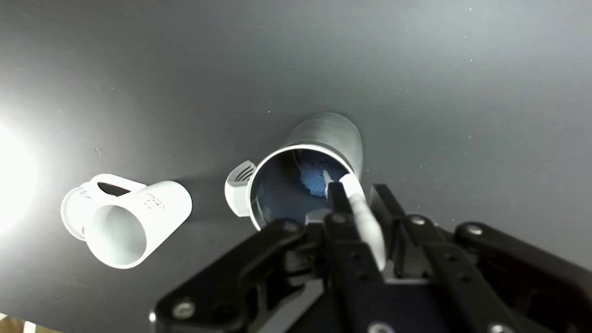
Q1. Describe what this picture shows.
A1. A black gripper reaches over a dark surface with two handled cups on it, one white and one with a dark interior and something blue inside.

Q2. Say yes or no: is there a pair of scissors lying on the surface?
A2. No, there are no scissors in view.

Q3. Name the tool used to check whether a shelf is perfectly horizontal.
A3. A spirit level

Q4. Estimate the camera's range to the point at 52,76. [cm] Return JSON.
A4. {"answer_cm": 50.4}

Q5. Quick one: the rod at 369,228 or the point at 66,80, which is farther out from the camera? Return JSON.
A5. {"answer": "point at 66,80"}

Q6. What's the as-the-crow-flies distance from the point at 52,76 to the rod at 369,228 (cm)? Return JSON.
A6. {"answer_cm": 56.1}

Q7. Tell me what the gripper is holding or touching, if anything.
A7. It appears to be holding a slim white object, like a handle.

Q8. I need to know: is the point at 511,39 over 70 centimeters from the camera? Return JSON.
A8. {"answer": false}

